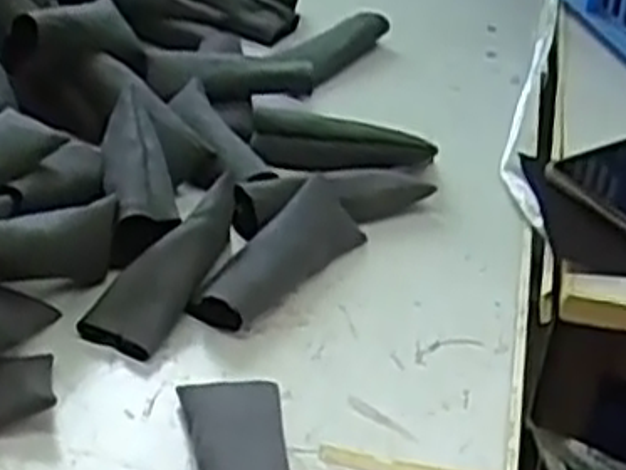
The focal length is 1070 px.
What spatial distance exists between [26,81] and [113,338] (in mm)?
199

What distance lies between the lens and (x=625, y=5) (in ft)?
2.459

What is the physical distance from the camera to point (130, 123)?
56.6 centimetres

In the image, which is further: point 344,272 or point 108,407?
point 344,272

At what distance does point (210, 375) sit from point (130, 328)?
0.046 meters

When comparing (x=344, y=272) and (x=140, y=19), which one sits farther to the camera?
(x=140, y=19)

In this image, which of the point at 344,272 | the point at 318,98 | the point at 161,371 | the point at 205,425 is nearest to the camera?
the point at 205,425

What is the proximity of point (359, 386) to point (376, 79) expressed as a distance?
0.331 meters

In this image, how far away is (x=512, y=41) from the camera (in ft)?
2.465

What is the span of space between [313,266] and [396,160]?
10.6 cm

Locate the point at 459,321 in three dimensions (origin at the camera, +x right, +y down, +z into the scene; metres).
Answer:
(0.071, 0.042, 0.523)

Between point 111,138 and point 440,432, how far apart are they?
0.237 m

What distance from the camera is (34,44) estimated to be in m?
0.600

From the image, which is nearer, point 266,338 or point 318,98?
point 266,338

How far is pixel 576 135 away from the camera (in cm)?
62.9

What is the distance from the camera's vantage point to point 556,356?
58.3 cm

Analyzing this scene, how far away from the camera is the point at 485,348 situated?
0.511 metres

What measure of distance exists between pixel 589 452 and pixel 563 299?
0.110 meters

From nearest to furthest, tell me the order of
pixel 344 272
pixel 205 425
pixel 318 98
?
pixel 205 425
pixel 344 272
pixel 318 98

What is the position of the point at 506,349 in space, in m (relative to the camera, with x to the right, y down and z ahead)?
(0.091, 0.055, 0.509)

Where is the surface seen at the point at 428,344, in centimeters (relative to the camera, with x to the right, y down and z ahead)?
(5.5, 5.2, 50.7)

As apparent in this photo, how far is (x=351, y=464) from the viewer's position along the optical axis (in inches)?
17.49

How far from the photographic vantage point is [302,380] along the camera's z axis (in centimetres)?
48.1
